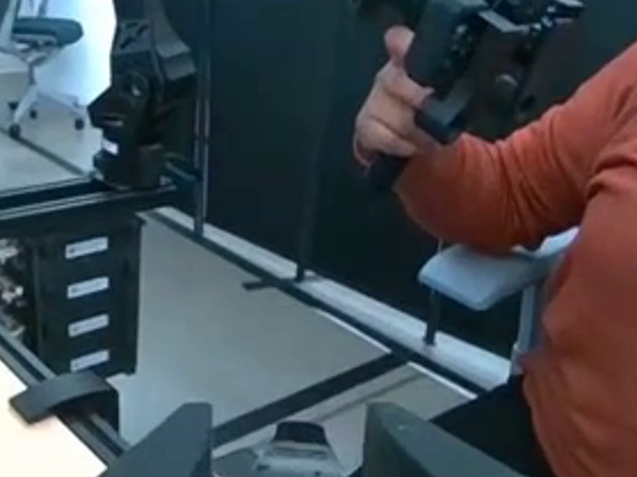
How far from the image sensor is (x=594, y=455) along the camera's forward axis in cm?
67.4

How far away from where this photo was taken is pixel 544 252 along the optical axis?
838mm

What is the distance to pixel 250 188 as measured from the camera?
2.682 meters

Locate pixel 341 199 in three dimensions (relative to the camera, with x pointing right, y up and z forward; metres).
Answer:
(0.065, 0.120, 2.420)

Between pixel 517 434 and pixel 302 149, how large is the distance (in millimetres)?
1800

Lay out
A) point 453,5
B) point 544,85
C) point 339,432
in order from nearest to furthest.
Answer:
1. point 453,5
2. point 544,85
3. point 339,432

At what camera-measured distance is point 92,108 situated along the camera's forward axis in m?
0.715

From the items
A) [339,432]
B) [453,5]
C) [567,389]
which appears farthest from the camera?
[339,432]

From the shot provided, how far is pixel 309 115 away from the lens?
2.426 m

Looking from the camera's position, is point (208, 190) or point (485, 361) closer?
point (485, 361)

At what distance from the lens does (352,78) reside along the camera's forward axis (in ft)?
7.528

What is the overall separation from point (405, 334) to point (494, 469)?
2.206 meters

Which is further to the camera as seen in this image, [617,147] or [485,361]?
[485,361]

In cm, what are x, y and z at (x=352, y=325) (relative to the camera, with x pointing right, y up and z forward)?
(10.0, -27.2, 231.2)

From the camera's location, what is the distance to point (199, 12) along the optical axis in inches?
102.77

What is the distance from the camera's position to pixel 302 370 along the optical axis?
2.021m

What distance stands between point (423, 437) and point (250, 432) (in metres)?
1.700

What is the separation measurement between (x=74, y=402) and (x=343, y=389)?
158.6 cm

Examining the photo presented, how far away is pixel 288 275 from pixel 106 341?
1863 mm

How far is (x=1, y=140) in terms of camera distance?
138.82 inches

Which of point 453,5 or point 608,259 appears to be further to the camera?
point 608,259

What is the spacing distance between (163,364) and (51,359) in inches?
50.89

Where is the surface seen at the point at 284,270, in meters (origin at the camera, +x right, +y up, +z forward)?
(-0.126, -0.115, 2.606)
